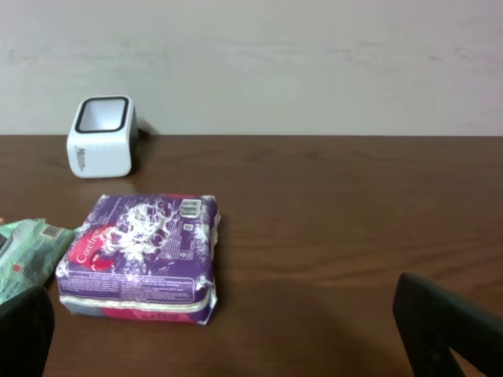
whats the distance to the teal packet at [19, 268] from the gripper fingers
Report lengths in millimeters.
262 millimetres
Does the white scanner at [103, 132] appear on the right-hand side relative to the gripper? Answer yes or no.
no
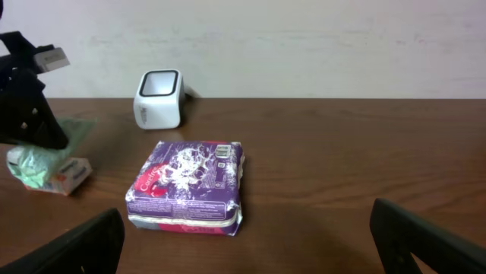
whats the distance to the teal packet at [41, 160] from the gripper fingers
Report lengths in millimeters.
308 millimetres
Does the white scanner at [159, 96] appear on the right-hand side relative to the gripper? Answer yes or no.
no
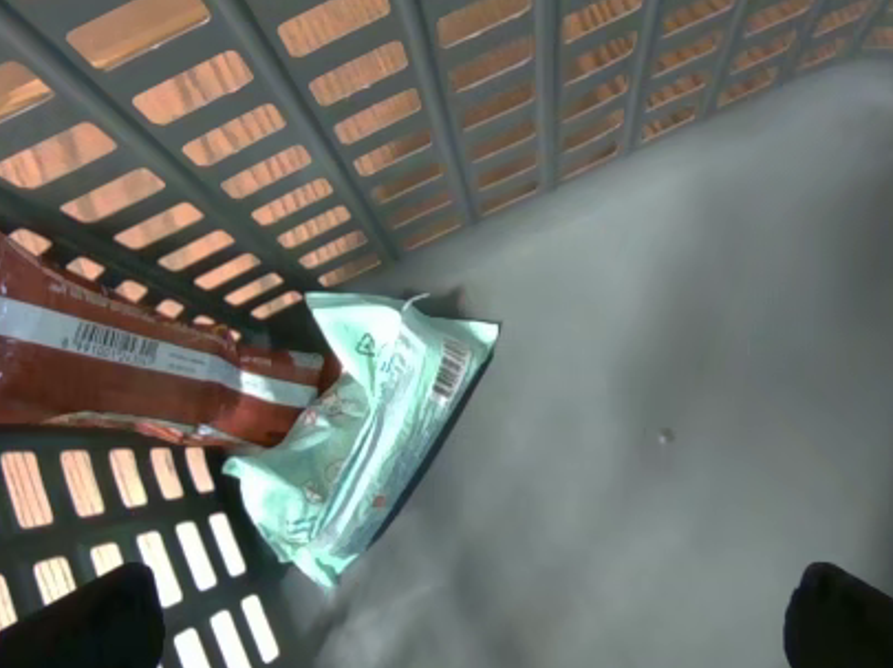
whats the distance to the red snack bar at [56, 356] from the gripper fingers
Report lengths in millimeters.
147 millimetres
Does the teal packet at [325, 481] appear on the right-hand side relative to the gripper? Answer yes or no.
no
